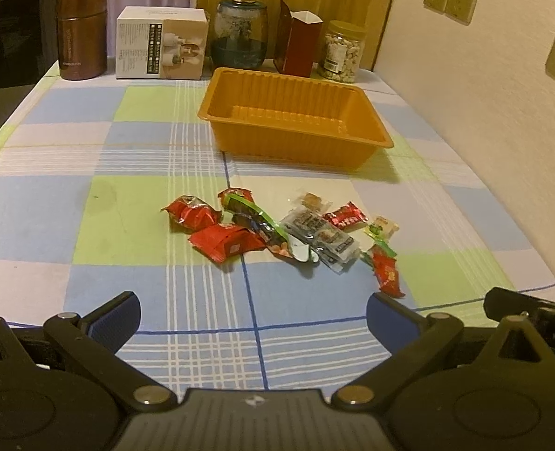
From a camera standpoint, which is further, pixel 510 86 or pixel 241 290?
pixel 510 86

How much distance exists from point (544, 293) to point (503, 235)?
121 mm

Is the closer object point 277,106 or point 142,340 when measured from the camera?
point 142,340

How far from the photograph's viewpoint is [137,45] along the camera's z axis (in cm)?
59.0

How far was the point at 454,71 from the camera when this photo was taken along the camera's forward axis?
62.4 cm

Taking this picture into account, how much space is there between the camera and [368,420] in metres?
0.055

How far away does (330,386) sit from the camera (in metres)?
0.276

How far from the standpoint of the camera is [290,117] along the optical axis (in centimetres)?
61.3

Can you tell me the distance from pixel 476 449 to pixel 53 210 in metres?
0.435

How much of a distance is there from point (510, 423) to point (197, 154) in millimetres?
489

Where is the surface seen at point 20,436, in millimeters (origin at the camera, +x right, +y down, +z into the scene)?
(-43, 37, 39)

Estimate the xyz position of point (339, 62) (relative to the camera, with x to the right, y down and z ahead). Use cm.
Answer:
(15.5, -38.9, 76.4)

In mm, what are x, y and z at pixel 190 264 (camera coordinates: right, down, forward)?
(-88, 40, 345)

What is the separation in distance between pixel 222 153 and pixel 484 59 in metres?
0.535

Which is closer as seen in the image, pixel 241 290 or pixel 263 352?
pixel 263 352

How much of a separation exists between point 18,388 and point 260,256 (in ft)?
1.057

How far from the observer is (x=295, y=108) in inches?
24.45

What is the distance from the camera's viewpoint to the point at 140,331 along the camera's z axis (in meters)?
0.280

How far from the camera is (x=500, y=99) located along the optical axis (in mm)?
519

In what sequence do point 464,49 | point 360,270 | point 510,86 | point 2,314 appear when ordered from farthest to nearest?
point 464,49, point 510,86, point 360,270, point 2,314

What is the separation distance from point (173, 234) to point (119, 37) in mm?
473

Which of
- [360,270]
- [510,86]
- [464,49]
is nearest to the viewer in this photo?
[360,270]

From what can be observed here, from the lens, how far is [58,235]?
0.330 meters
